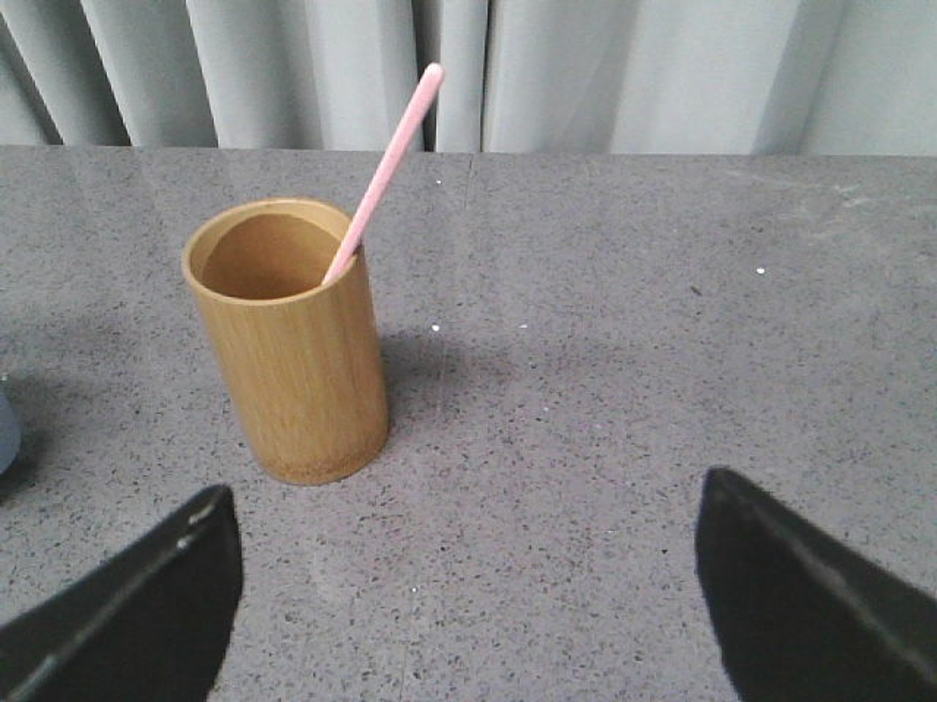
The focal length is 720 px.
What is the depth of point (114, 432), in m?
0.414
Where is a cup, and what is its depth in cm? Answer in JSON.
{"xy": [295, 340], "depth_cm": 30.8}
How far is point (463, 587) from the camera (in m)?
0.341
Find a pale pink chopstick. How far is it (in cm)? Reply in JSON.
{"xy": [425, 94], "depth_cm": 26.2}
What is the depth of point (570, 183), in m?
0.601
